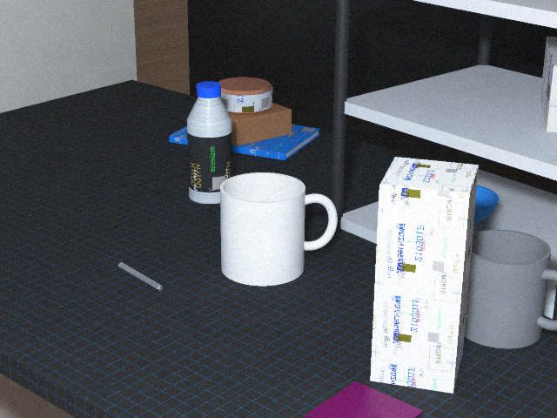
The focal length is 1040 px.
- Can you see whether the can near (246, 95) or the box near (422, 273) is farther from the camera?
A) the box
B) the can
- B
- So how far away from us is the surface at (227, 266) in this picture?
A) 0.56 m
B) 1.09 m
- B
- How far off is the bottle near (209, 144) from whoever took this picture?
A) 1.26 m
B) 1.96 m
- A
